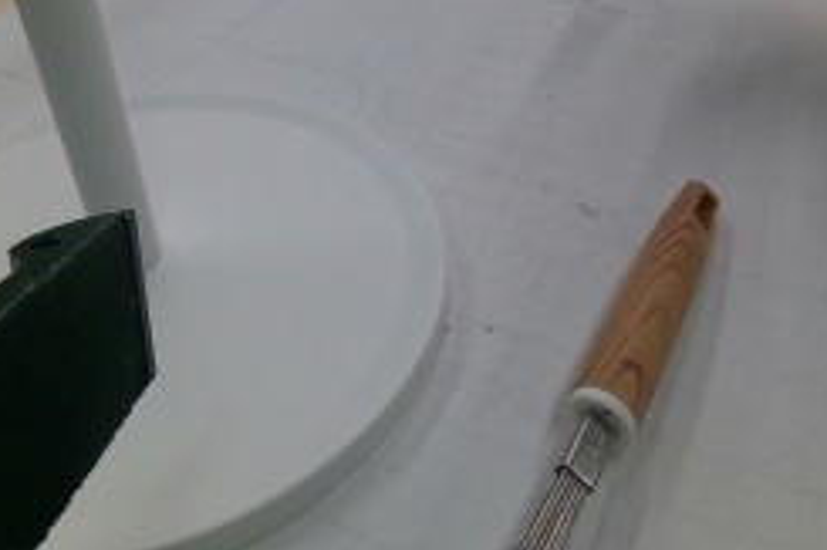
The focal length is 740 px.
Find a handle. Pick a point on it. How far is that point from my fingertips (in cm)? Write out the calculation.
Where the fingertips would meet: at (488, 251), depth: about 11.4 cm
Handle: at (626, 362), depth: about 19.9 cm
Forward = object depth - fingertip depth = 19.9 - 11.4 = 8.5 cm
Right of the fingertips: about 4.5 cm
Down from the fingertips: about 3.6 cm
Distance = sqrt(forward^2 + right^2 + down^2) = sqrt(8.5^2 + 4.5^2 + 3.6^2) = 10.3 cm
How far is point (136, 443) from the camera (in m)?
0.19
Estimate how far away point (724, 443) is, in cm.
20.5
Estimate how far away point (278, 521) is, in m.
0.18
